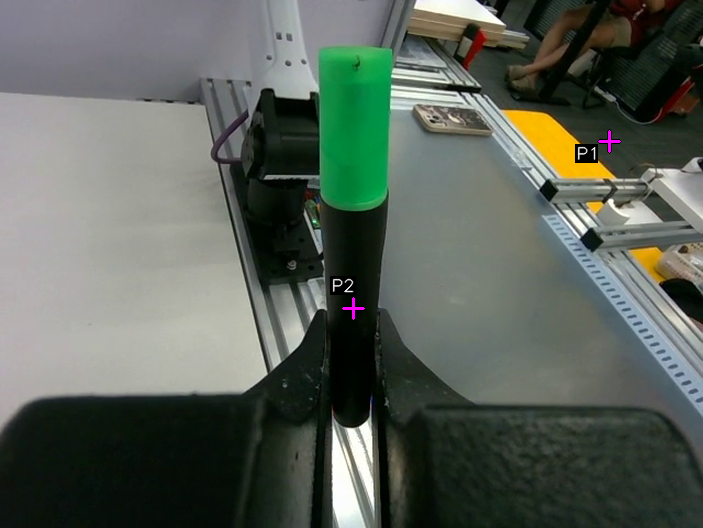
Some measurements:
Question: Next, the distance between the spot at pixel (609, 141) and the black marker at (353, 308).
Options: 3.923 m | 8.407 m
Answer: 3.923 m

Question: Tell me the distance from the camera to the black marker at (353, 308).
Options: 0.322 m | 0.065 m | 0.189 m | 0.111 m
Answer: 0.111 m

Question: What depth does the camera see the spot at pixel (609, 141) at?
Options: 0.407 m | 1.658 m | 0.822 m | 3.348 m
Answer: 3.348 m

